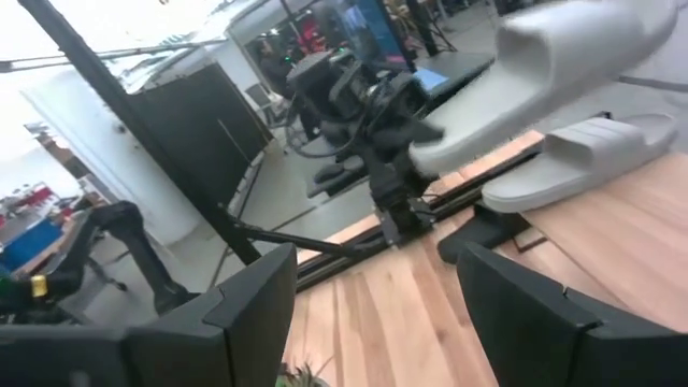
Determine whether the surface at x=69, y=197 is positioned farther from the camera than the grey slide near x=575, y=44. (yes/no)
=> Yes.
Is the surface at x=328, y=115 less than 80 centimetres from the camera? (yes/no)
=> Yes.
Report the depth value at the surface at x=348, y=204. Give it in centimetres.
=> 305.6 centimetres.
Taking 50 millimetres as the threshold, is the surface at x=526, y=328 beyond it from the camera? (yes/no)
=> Yes.
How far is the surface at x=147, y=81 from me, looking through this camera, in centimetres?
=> 427.5 centimetres.
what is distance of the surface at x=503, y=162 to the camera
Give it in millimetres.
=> 852 millimetres.
